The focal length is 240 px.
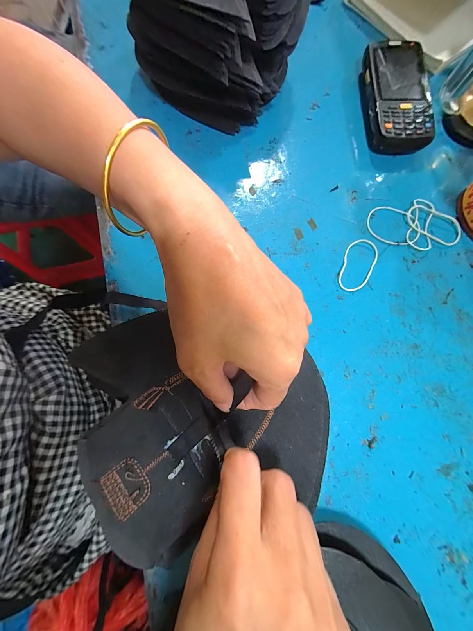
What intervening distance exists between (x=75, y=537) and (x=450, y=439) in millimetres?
422

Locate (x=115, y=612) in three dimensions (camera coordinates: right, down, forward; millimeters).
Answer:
(-219, 537, 439)

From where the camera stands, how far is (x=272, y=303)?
0.12m

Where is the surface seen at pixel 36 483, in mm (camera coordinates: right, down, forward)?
(-179, 150, 214)

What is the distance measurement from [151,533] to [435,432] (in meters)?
0.27

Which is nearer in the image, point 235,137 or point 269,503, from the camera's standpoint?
point 269,503

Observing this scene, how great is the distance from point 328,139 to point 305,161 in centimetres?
4.6

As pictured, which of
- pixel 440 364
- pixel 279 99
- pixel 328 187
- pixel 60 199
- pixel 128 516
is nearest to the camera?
pixel 128 516

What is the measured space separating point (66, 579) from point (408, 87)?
2.425ft

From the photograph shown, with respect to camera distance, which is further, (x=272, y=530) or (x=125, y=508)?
(x=125, y=508)

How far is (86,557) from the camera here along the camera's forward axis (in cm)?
29.8

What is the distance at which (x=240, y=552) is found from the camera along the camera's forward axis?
0.10 meters

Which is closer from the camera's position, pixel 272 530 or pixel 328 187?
pixel 272 530

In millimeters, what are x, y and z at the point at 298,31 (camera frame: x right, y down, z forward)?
(68, -312, 267)

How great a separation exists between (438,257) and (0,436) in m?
0.44

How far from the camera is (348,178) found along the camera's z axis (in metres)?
0.31

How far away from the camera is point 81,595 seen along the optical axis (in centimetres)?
43.7

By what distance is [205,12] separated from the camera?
0.21 meters

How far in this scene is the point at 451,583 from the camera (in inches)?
8.69

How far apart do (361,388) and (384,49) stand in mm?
430

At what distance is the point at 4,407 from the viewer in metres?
0.17

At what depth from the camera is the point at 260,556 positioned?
0.345ft

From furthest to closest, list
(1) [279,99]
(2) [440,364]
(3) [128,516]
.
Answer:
(1) [279,99]
(2) [440,364]
(3) [128,516]
